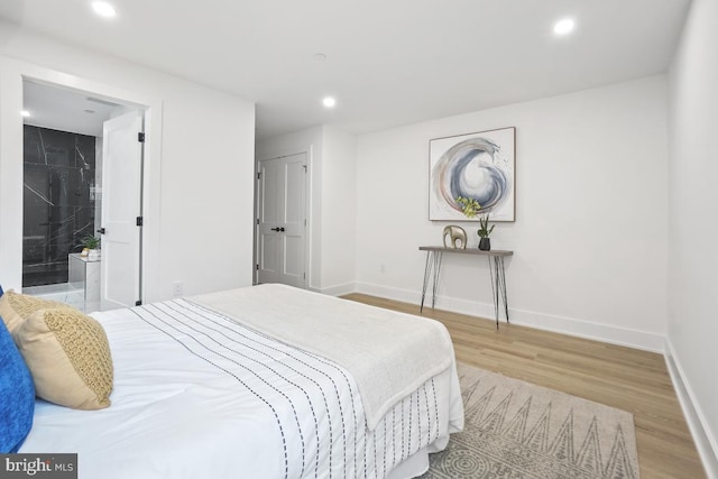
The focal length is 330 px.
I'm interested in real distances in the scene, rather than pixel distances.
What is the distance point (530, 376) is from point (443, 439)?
4.01 feet

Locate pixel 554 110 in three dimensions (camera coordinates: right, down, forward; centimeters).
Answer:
(206, -136, 344)

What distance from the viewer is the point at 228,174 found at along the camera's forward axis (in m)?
3.54

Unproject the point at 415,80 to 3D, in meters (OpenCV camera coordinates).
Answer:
(0.54, -1.53, 3.15)

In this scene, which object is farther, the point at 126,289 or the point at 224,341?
the point at 126,289

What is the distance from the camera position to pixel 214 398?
3.05 ft

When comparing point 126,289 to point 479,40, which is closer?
point 479,40

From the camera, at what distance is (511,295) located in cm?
371

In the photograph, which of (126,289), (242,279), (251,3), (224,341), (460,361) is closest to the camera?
(224,341)

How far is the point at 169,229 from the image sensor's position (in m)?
3.13

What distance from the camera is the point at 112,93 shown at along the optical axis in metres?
2.75

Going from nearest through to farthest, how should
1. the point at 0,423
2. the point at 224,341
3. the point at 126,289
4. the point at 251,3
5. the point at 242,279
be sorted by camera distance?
1. the point at 0,423
2. the point at 224,341
3. the point at 251,3
4. the point at 126,289
5. the point at 242,279

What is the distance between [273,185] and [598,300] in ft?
15.1

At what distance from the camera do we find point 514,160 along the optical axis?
3.67 metres

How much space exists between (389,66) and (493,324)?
9.30 feet

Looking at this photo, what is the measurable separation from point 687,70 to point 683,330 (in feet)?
5.59

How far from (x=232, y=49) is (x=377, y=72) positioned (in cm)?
124

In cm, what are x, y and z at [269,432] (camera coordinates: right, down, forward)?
(-24, 51, 87)

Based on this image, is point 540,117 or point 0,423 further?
point 540,117

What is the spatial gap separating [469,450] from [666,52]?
325 centimetres

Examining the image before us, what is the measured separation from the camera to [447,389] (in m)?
1.52

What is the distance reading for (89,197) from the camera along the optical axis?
5.54m

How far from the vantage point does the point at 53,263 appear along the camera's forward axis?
516 cm
